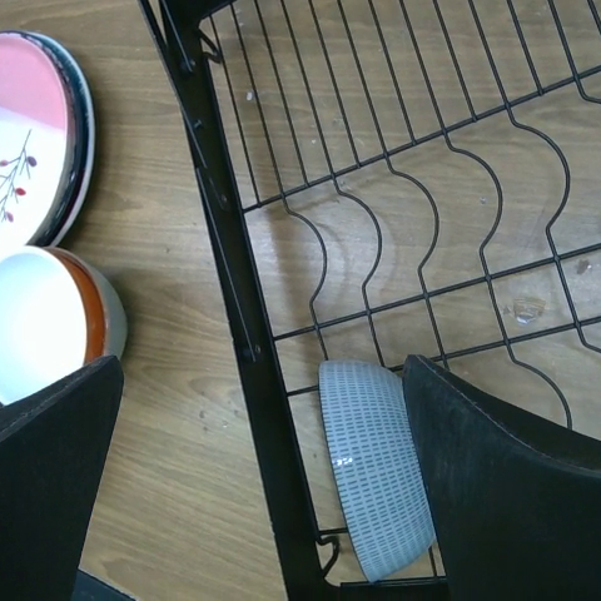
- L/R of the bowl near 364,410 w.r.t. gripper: Right.
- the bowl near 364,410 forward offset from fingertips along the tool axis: 0.024 metres.
